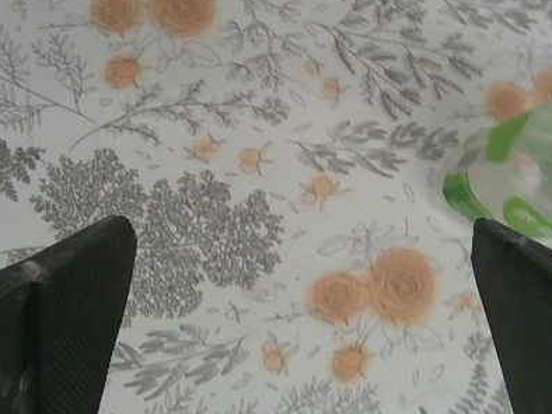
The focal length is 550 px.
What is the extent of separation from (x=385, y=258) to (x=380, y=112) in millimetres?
93

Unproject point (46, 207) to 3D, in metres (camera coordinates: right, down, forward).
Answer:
(-0.131, 0.000, 0.320)

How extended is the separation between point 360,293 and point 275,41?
16.7 cm

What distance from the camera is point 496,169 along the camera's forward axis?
10.41 inches

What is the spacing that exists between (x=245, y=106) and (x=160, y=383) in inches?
6.65

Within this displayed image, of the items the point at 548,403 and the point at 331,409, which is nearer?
the point at 548,403

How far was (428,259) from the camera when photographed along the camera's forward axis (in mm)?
345

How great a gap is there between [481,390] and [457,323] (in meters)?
0.04

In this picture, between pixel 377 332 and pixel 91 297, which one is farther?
pixel 377 332

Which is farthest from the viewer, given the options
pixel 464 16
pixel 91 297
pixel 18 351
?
pixel 464 16

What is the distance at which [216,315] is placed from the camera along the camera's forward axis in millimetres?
327

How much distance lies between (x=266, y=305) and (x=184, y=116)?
12.4 cm

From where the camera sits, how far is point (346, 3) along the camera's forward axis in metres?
0.35

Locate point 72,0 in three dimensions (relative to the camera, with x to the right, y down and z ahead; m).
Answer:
(-0.125, -0.127, 0.330)

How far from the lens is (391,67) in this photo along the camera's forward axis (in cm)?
35.2

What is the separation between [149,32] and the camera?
1.096 feet

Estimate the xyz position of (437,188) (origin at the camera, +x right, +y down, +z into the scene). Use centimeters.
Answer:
(10.4, -1.2, 35.0)

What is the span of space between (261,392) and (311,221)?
0.338ft

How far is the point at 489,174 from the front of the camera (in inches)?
10.63

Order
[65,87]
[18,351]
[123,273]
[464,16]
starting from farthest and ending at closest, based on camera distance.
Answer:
[464,16] > [65,87] > [123,273] > [18,351]

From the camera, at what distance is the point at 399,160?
348mm

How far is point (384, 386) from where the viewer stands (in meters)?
0.34

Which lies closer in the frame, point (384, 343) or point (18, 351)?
point (18, 351)
